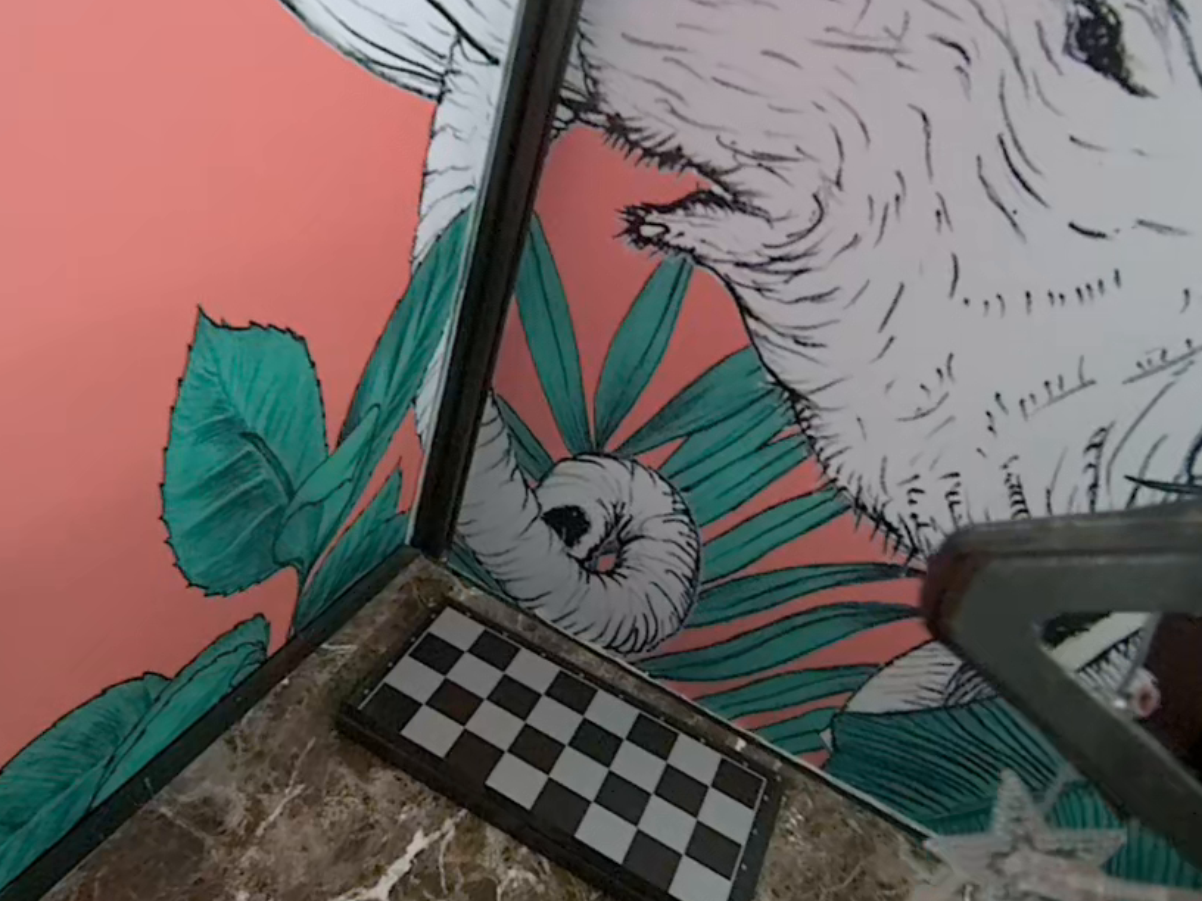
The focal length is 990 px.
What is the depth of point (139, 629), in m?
0.59
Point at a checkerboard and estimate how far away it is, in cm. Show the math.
Pixel: (623, 795)
Edges: (396, 661), (757, 873)
Span in the image = √((757 - 396)² + (873 - 661)²) = 419 px
Physical span ≈ 27.1 cm
Distance = focal length · physical span / span in the image = 990 · 27.1 / 419 = 64.0 cm
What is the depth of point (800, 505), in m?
0.73
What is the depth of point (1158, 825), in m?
0.17
